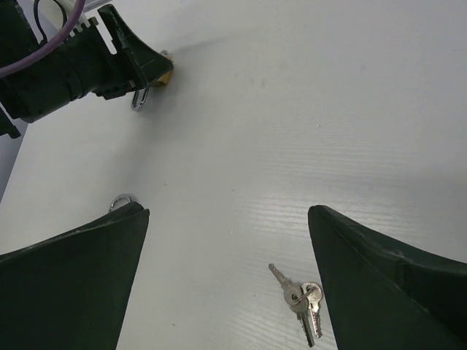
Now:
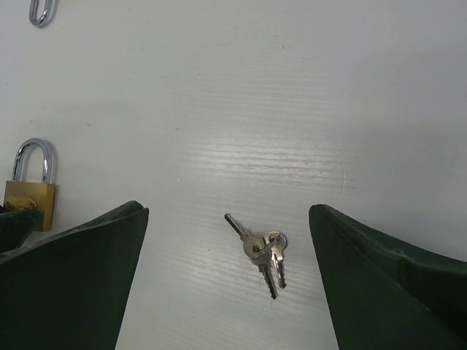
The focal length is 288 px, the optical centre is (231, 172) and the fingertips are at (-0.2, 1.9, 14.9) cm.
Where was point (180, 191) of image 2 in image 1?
[233, 242]
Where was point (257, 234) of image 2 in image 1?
[296, 284]
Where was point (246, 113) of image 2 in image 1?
[288, 179]
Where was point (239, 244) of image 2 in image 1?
[280, 293]
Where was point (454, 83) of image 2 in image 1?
out of view
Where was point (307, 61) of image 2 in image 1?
[340, 137]
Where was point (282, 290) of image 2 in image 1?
[319, 340]
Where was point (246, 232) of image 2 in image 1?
[287, 281]
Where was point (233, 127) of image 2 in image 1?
[278, 190]
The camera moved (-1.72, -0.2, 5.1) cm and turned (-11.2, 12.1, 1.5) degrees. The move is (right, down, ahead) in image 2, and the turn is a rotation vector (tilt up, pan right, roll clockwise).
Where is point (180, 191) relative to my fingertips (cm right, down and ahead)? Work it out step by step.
Same point in image 1: (233, 242)
Lens distortion: small
Without the rotation = (233, 242) rotated by (11.2, -12.1, -1.5) degrees = (173, 186)
Disparity in x = 173 - 180 = -7 px, too small to triangulate
Estimated depth ≈ 25.7 cm
Right of the camera = (x - centre x) * depth / focal length = (180 - 231) * 25.7 / 288 = -4.6 cm
Down from the camera = (y - centre y) * depth / focal length = (191 - 172) * 25.7 / 288 = 1.7 cm
Offset = (right, down, depth) - fingertips = (-4.6, 1.7, 25.7) - (-0.2, 1.9, 14.9) = (-4.4, -0.2, 10.8) cm
Between the fingers? no
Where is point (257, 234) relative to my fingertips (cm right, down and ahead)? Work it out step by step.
Same point in image 1: (296, 284)
Lens distortion: small
Without the rotation = (296, 284) rotated by (11.2, -12.1, -1.5) degrees = (234, 220)
Disparity in x = 234 - 257 = -23 px
Pixels from centre = 234 - 231 = 3 px
Depth = (focal length * move right - pixels from centre * move ahead) / disparity = (288 * (-1.72) - 3 * 5.1) / (-23) = (-495.36 - 15.3) / (-23) = -510.66 / (-23) = 22.2 cm
Right of the camera = (x - centre x) * depth / focal length = (257 - 231) * 22.2 / 288 = 2.0 cm
Down from the camera = (y - centre y) * depth / focal length = (234 - 172) * 22.2 / 288 = 4.8 cm
Offset = (right, down, depth) - fingertips = (2.0, 4.8, 22.2) - (-0.2, 1.9, 14.9) = (2.2, 2.9, 7.3) cm
Between the fingers? no
